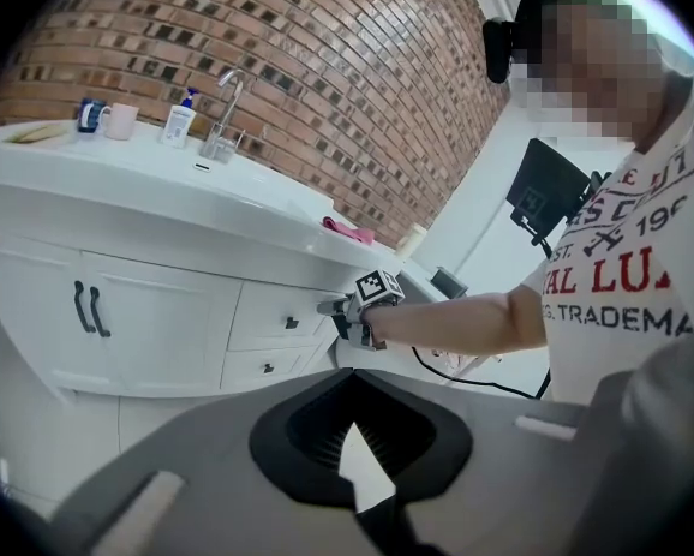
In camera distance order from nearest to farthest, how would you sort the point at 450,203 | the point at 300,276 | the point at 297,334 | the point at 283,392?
1. the point at 283,392
2. the point at 300,276
3. the point at 297,334
4. the point at 450,203

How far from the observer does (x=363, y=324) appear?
1.127 ft

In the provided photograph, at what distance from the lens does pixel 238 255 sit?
0.293 meters

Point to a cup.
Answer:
(118,120)

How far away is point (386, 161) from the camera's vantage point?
38.60 inches

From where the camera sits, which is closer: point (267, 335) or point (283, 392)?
point (283, 392)

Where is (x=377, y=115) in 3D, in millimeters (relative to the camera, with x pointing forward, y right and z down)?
(778, 162, -880)

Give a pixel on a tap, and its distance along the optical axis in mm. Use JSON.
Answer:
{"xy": [216, 138], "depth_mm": 494}

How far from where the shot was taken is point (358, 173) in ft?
3.142

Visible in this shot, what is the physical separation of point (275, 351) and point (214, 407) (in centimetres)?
50.4

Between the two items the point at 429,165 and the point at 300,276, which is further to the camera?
the point at 429,165

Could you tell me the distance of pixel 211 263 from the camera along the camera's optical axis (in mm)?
274

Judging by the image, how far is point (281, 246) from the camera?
32.9 cm

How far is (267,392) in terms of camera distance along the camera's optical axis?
0.241 feet

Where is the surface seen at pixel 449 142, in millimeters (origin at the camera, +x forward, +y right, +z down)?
(1074, 778, -1040)

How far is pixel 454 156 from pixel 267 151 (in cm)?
139.9

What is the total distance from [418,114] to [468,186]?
82.8 cm

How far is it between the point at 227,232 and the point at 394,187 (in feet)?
3.747

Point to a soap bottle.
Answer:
[180,118]

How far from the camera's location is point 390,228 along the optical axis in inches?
52.95
